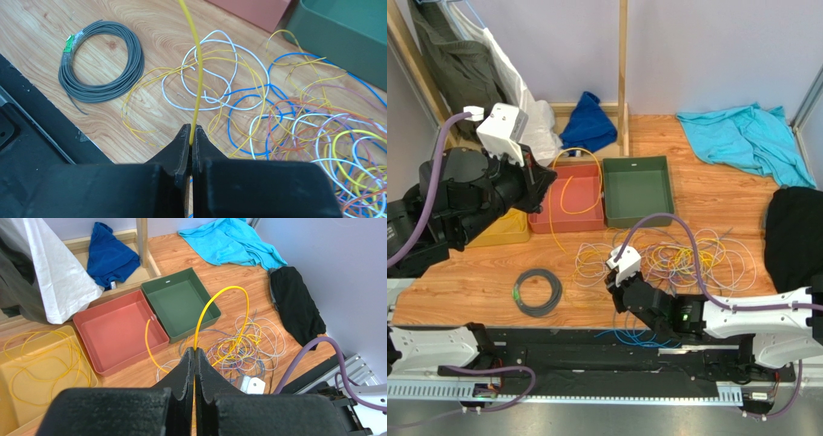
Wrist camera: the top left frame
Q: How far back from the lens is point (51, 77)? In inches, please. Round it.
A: 11
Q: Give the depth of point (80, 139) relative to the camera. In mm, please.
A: 257
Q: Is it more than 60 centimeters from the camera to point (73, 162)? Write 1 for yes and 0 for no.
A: 0
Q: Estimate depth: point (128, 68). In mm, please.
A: 260
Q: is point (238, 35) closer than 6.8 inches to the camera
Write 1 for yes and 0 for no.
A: 0
